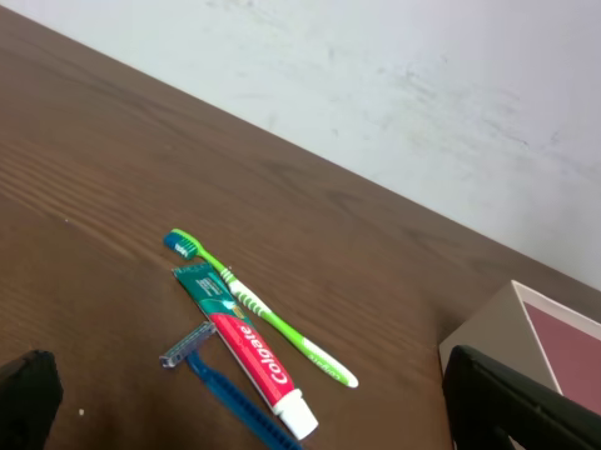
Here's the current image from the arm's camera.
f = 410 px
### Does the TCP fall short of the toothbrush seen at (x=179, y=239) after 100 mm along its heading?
yes

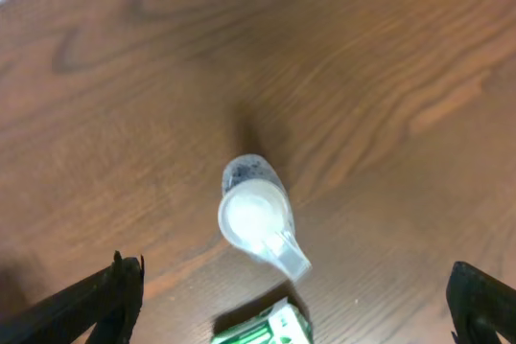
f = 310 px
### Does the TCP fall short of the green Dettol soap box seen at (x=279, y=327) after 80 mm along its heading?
yes

